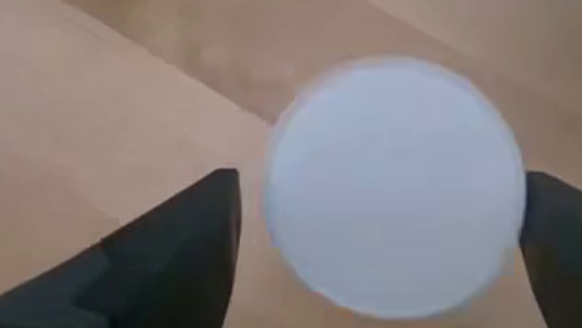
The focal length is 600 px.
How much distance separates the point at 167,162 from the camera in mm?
174

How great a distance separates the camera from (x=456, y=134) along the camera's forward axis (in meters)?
0.11

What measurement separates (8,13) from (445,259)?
0.16 m

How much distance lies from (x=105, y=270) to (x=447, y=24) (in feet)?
0.45

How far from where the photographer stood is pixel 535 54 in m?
0.17

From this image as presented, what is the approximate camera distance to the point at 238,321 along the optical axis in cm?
16.4

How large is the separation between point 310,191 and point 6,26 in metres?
0.13

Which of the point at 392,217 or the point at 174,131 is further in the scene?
the point at 174,131

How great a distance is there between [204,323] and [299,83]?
10.0 cm

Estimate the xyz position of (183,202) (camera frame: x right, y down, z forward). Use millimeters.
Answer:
(-16, 6, 91)

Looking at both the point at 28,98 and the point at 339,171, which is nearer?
the point at 339,171

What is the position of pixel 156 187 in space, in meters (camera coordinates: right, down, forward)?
(-0.038, 0.006, 0.173)

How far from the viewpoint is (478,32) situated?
0.17 metres

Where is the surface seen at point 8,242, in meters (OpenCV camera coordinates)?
(-0.079, 0.022, 0.172)

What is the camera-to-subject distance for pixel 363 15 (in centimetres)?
17.9

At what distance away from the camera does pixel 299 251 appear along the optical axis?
0.11 meters

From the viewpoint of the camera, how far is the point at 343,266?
0.11 m

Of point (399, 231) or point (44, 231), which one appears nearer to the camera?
point (399, 231)

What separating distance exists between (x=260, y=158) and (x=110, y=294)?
0.11 m

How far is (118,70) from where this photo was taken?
181 millimetres
